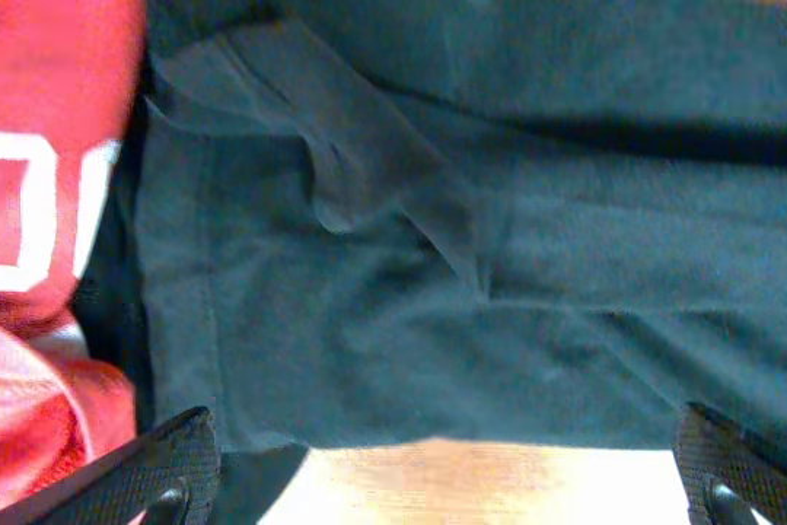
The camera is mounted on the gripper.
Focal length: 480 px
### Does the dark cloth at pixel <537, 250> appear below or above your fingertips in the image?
above

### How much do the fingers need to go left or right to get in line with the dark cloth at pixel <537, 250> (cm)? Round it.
right 3 centimeters

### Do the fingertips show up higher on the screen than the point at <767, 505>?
yes

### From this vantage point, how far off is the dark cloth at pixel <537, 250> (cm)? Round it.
15 centimeters

